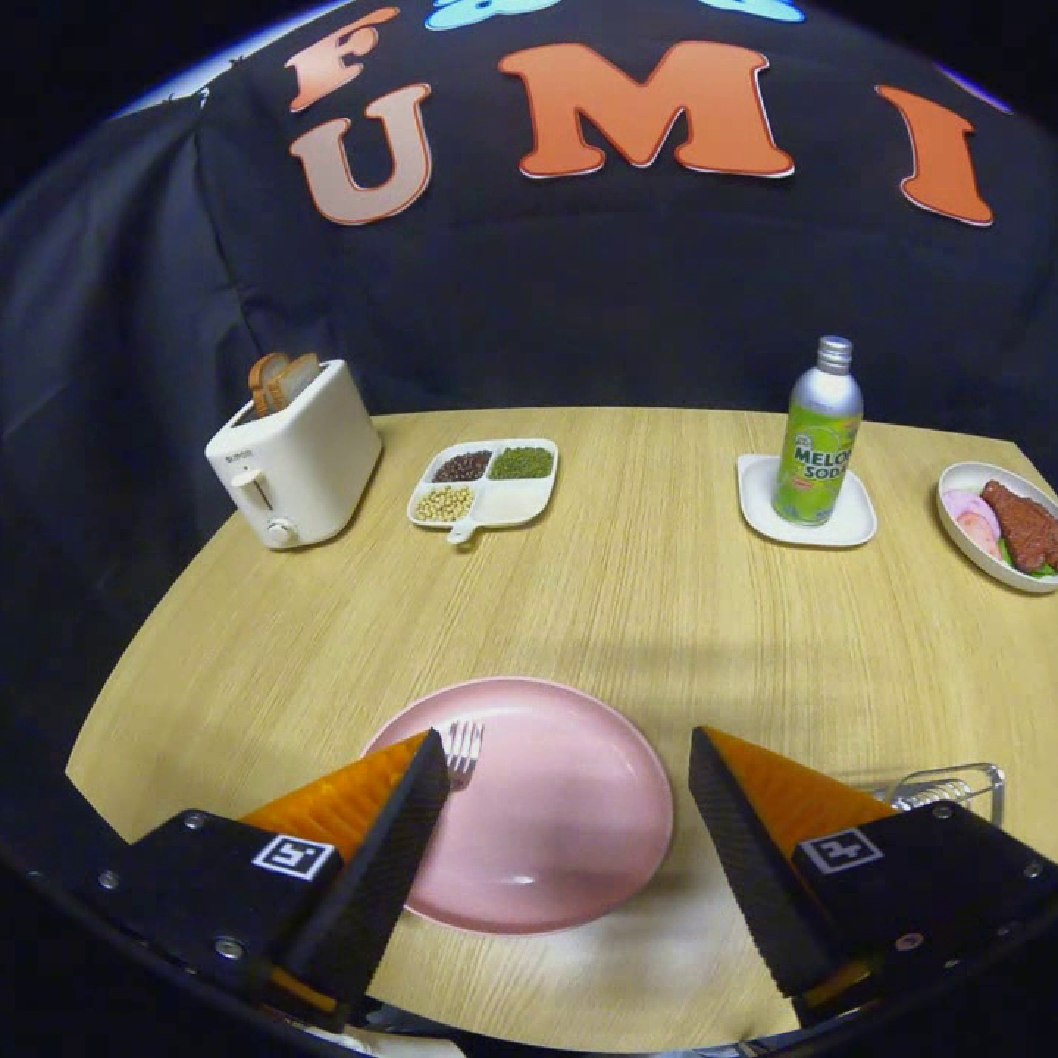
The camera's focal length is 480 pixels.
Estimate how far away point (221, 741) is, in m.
0.297
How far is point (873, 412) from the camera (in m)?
0.595
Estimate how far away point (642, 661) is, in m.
0.333
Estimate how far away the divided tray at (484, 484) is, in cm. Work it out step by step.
True size ≈ 17.0 cm
Edge pixels: (408, 510), (559, 463)
Size in pixels = √((559 − 408)² + (510 − 463)²) = 158 px
Depth = focal length × true size ÷ size in pixels = 480 × 17.0 ÷ 158 = 51.6 cm
